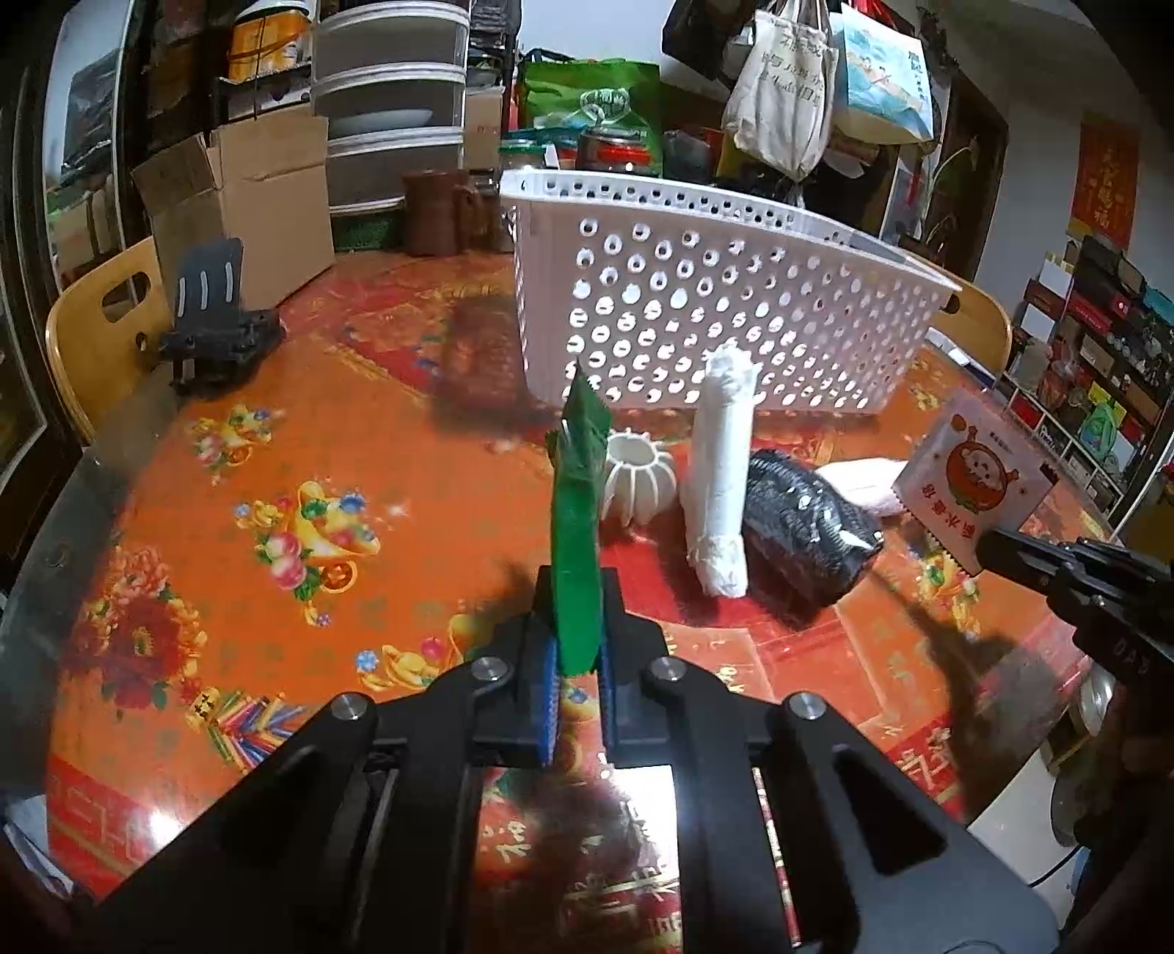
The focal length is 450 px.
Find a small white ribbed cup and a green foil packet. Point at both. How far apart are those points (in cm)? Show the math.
Small white ribbed cup: at (640, 481), depth ≈ 17.9 cm
Green foil packet: at (577, 528), depth ≈ 9.3 cm
Offset in the image plane ≈ 2.6 cm
Depth offset = 17.9 - 9.3 = 8.6 cm
Straight-line distance = √(offset in the image plane² + depth offset²) = √(2.6² + 8.6²) = 9.0 cm
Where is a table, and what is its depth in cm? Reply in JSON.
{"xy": [241, 469], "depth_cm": 20.3}
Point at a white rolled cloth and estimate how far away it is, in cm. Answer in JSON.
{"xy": [723, 478], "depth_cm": 16.3}
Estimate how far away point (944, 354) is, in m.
0.479
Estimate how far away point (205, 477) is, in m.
0.195
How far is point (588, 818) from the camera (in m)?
0.106
